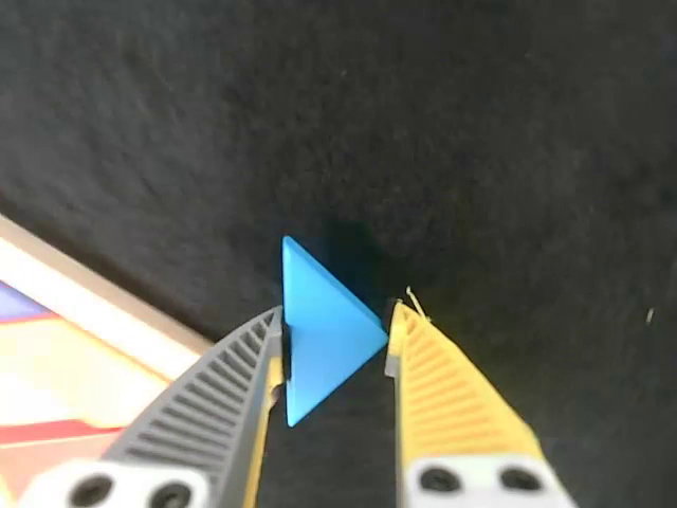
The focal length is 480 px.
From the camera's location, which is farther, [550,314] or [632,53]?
[550,314]

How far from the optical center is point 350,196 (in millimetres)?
113

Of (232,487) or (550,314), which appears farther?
(550,314)

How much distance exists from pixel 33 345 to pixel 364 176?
0.319 feet

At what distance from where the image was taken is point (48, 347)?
127 mm

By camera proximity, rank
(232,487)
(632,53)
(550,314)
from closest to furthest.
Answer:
(232,487), (632,53), (550,314)

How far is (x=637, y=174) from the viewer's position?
4.35 inches

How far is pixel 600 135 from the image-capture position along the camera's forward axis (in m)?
0.107

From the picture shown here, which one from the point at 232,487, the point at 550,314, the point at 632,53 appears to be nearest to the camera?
the point at 232,487

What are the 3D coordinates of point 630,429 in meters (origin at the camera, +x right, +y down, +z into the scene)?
(0.086, 0.051, 0.136)

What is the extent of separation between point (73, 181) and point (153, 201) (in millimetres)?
19

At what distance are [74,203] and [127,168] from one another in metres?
0.016

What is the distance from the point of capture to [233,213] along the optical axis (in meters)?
0.116

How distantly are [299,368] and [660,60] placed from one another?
10.5 centimetres

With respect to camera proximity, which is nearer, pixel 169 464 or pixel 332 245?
pixel 169 464

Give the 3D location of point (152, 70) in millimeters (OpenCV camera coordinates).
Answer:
(-37, -38, 104)

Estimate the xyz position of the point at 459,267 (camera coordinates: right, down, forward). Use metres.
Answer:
(0.033, 0.005, 0.120)

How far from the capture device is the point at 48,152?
0.365 feet

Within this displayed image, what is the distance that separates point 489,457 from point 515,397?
0.206 ft

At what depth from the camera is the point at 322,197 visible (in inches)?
4.47

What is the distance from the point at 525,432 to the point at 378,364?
5.2 centimetres

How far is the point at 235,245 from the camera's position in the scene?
0.118 meters

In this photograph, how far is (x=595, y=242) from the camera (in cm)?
11.7
